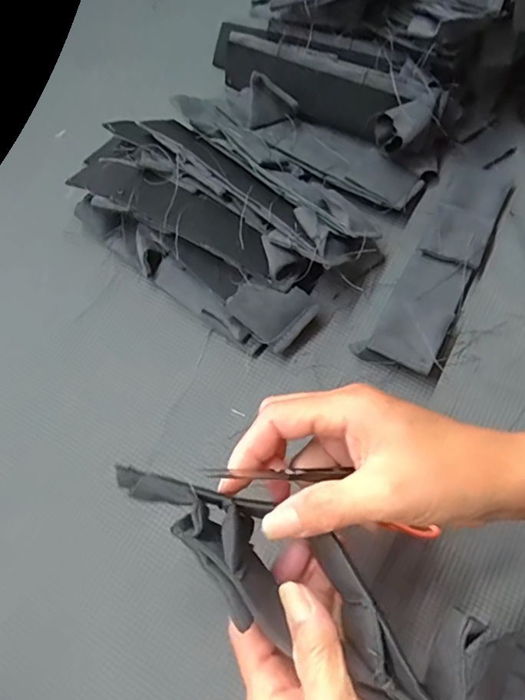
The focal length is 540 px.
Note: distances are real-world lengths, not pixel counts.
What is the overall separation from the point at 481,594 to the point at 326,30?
457mm

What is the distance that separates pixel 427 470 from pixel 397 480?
0.01 metres

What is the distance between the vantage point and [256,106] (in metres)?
0.47

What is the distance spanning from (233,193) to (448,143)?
20.0 centimetres

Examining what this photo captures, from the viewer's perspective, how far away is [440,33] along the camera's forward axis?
396mm

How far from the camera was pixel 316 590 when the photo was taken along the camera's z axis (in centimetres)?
27.0

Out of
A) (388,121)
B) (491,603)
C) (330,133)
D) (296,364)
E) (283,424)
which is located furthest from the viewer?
(330,133)

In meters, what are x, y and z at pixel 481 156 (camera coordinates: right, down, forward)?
(0.189, -0.167, 0.462)

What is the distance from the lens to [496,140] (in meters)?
0.47

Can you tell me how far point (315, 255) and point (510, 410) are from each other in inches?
6.73

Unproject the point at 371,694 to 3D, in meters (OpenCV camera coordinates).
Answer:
(0.044, 0.139, 0.217)

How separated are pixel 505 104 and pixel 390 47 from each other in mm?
123

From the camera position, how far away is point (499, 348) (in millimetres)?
389

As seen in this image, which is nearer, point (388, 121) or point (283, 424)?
point (283, 424)

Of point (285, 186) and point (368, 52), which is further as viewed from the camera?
point (368, 52)

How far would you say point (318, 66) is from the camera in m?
0.46

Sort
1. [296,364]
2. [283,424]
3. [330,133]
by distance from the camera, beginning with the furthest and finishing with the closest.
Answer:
[330,133]
[296,364]
[283,424]

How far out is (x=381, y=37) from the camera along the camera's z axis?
44.1cm

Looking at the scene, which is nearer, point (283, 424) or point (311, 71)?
point (283, 424)

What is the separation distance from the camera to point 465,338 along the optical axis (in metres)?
0.39

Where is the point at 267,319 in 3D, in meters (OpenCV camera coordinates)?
(0.003, -0.021, 0.369)

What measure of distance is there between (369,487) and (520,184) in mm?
352

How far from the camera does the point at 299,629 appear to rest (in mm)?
217
